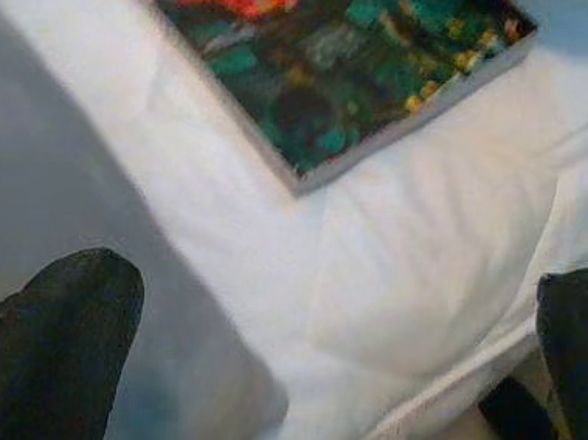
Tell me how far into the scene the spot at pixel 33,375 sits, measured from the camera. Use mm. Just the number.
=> 66
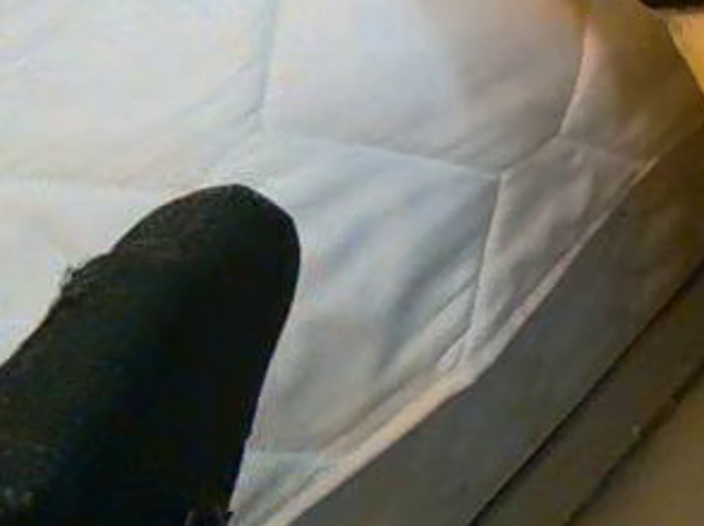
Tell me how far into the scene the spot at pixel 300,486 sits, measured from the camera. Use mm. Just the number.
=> 373
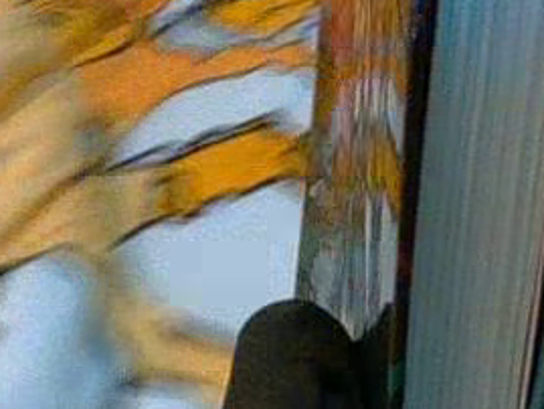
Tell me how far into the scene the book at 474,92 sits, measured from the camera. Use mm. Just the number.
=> 59
